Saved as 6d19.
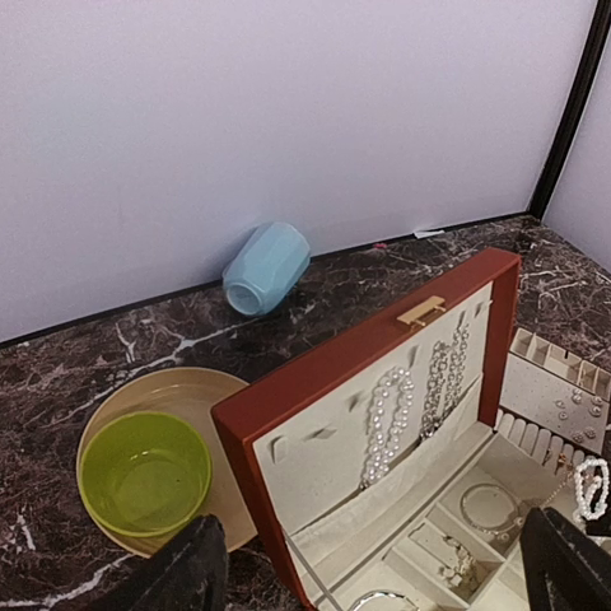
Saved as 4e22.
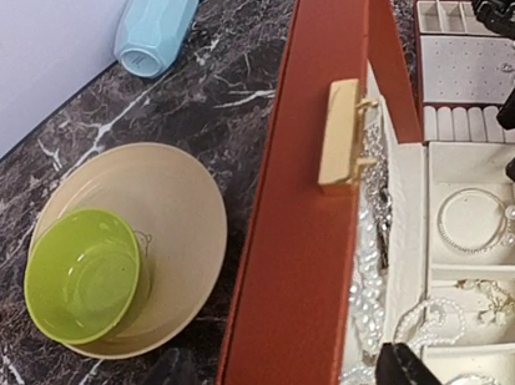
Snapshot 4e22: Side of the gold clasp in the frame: right.
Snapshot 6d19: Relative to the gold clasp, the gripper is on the left.
